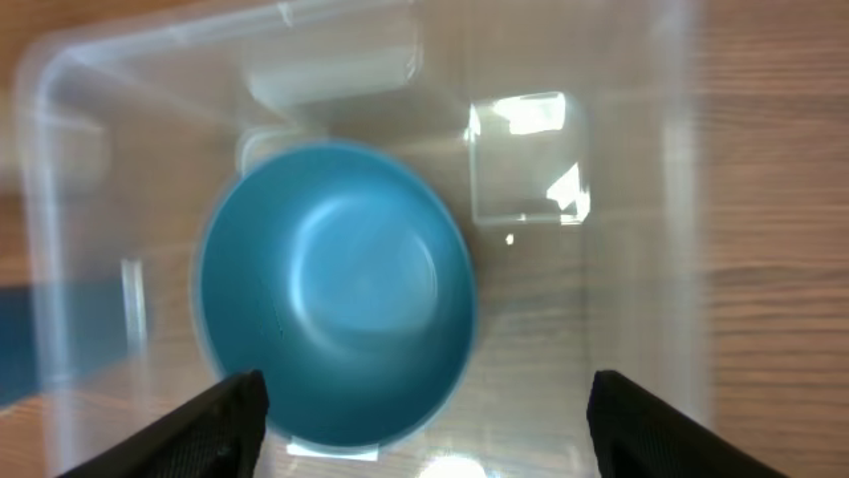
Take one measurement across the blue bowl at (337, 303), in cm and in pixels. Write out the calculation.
Real size ≈ 16.0 cm
Opposite edges: (237, 184), (441, 404)
Size in the image = √((441 - 237)² + (404 - 184)²) = 300 px
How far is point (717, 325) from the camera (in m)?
0.25
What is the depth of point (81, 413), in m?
0.21
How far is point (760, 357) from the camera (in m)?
0.24
